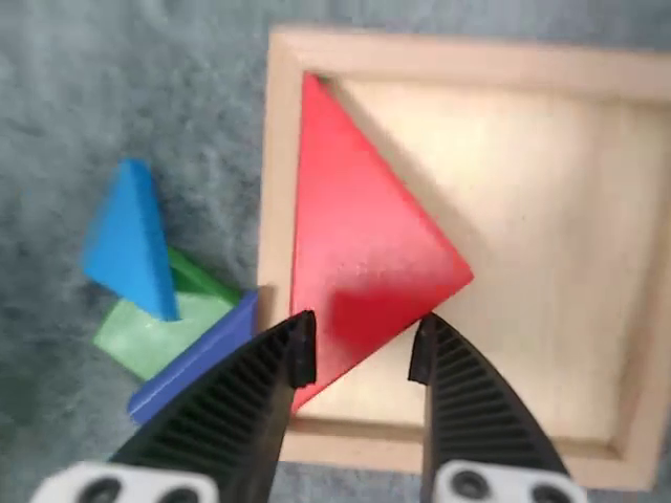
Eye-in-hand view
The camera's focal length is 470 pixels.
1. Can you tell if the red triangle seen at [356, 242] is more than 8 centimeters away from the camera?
Yes.
